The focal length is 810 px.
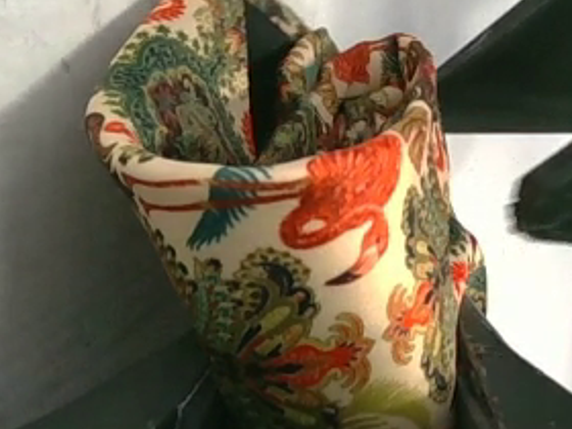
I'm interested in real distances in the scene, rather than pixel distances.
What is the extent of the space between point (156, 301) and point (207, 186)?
0.068m

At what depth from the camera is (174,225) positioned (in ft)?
0.270

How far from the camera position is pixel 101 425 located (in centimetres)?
8.3

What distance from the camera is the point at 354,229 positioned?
8.0 cm

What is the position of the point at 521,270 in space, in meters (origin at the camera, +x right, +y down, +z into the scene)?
(0.116, 0.028, 0.386)

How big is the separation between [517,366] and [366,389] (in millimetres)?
21

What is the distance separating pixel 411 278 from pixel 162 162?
0.029 meters

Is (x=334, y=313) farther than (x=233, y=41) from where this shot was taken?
No

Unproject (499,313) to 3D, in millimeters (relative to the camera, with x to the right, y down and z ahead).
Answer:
(96, 45, 353)

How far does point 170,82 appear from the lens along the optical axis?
11.4 cm

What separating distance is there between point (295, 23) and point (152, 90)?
63 mm

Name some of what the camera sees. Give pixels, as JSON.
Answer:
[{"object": "ties", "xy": [317, 301]}]

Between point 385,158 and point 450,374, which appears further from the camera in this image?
point 450,374

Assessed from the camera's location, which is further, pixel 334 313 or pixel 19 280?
pixel 19 280

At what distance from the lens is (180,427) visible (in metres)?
0.087

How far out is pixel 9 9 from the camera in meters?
0.113

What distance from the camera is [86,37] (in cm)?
12.5

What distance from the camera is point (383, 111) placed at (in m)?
0.127
